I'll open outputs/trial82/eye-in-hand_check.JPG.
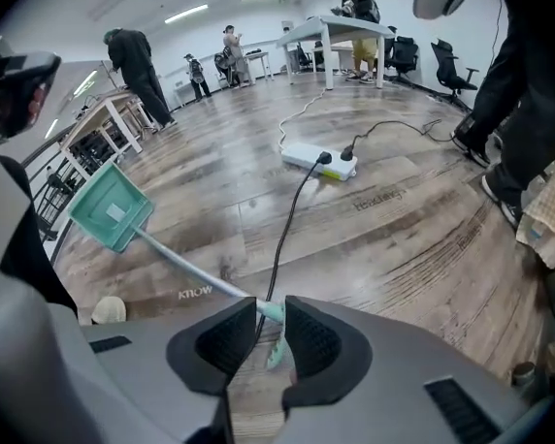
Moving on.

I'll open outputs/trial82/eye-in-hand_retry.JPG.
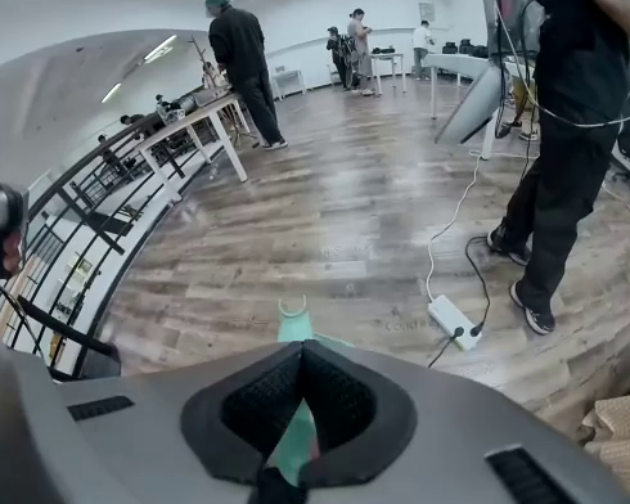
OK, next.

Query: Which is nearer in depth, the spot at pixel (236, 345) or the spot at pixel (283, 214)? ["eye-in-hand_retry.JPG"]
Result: The spot at pixel (236, 345)
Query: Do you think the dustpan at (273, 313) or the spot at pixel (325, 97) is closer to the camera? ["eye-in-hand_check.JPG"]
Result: The dustpan at (273, 313)
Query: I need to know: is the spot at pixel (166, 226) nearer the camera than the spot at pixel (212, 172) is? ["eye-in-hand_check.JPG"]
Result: Yep
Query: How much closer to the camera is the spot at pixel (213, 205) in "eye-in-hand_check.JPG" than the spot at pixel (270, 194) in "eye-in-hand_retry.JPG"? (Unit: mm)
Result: 1077 mm
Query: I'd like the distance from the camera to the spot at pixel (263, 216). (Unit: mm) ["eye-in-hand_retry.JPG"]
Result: Roughly 1307 mm
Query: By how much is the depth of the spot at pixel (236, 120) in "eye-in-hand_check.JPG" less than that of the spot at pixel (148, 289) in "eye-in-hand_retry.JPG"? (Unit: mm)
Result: 240 mm
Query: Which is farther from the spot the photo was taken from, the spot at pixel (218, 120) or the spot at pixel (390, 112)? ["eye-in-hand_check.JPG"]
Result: The spot at pixel (218, 120)
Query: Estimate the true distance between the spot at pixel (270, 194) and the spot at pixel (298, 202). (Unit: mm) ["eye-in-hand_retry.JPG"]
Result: Roughly 291 mm
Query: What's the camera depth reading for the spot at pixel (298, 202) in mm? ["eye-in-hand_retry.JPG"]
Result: Roughly 1326 mm
